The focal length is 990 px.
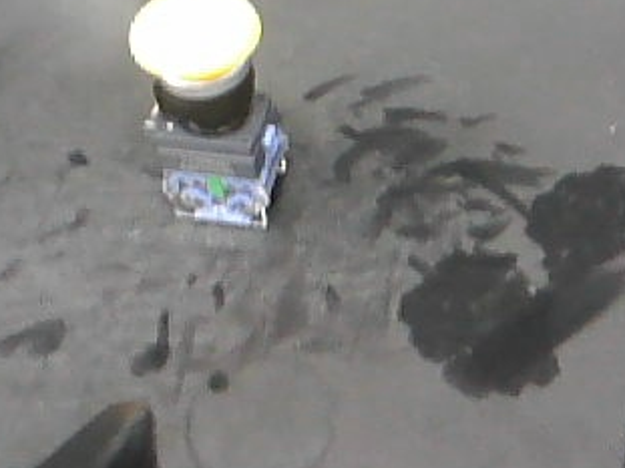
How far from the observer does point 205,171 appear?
0.330m

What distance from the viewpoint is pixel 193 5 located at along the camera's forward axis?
0.998 ft

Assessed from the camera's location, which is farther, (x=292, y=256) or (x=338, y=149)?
(x=338, y=149)

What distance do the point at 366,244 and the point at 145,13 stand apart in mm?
103

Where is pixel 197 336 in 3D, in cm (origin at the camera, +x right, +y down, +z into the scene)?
(-3.6, 3.2, 31.8)

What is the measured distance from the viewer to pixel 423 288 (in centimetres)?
32.3

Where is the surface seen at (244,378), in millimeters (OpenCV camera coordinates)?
(-21, 44, 307)

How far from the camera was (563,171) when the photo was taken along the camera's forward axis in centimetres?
35.0

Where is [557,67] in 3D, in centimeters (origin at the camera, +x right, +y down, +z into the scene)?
(9.6, -6.6, 38.5)

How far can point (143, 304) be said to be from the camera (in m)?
0.328

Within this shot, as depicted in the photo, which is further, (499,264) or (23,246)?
(23,246)

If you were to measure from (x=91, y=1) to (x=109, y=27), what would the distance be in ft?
0.070

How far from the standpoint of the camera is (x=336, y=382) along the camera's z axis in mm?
303

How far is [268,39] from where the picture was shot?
0.409 meters

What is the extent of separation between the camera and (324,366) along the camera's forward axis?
1.008ft

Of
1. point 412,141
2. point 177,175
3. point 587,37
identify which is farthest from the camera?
point 587,37

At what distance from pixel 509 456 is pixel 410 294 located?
0.209 feet

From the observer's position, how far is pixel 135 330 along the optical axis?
322 millimetres

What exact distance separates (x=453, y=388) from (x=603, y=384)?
0.045 m

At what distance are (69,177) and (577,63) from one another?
0.198 m

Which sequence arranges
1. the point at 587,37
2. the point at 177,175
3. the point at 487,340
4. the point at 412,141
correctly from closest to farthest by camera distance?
the point at 487,340
the point at 177,175
the point at 412,141
the point at 587,37

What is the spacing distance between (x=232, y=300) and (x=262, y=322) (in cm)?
1.4

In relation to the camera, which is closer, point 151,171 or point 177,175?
point 177,175
